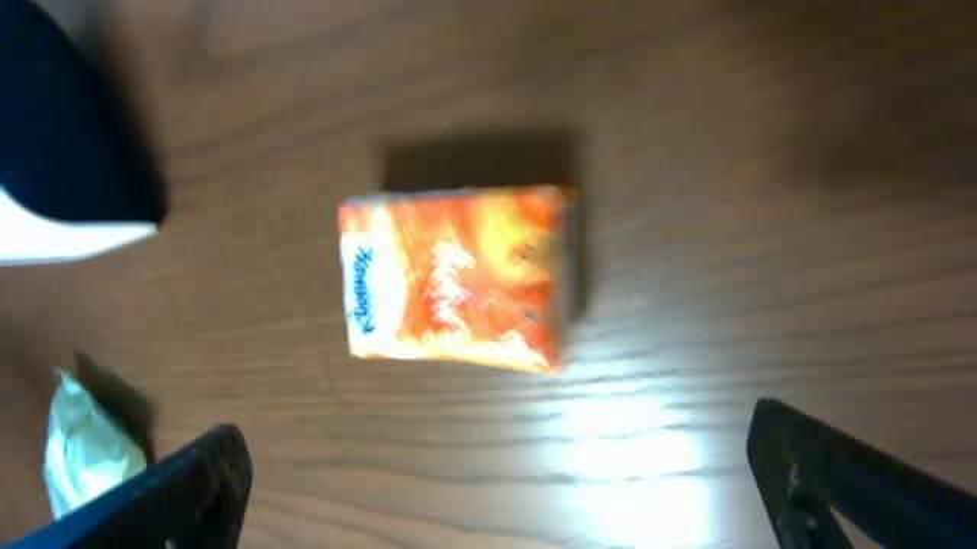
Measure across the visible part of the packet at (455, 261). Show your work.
Actual size: about 5.1 cm
Edges: (455, 192), (455, 359)
Apparent size = 359 - 192 = 167 px
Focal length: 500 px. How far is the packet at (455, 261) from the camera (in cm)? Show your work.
Distance = focal length * actual size / apparent size = 500 * 5.1 / 167 = 15.3 cm
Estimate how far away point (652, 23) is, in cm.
13.7
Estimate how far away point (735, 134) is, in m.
0.136
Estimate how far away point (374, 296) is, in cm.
16.1
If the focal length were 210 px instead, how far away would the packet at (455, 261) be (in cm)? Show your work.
Distance = focal length * actual size / apparent size = 210 * 5.1 / 167 = 6.4 cm
